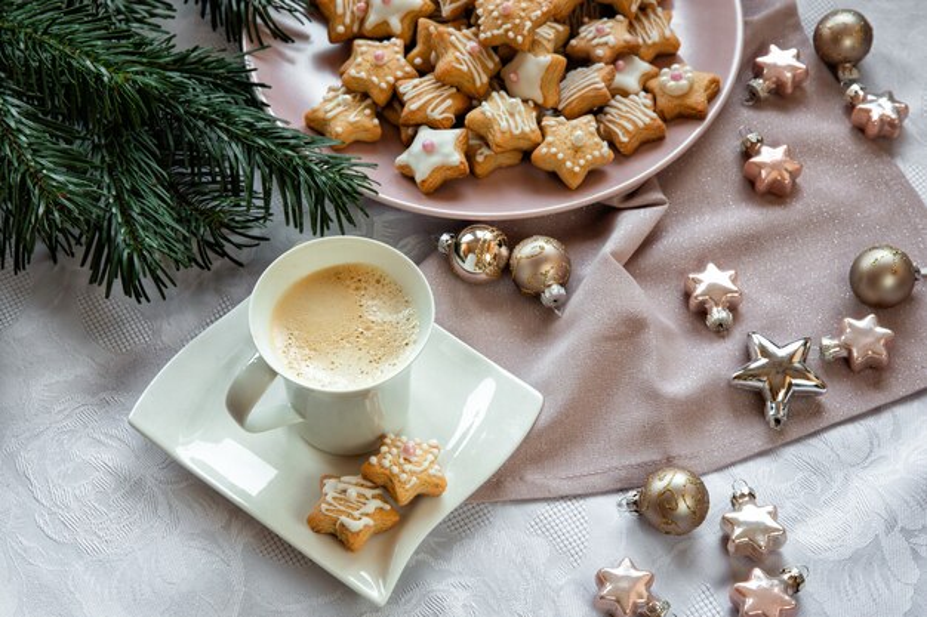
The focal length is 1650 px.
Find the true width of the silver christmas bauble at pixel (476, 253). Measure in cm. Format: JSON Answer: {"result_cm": 3.0}
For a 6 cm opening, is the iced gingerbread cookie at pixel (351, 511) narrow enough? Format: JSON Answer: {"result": true}
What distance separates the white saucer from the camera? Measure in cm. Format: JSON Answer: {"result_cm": 79.1}
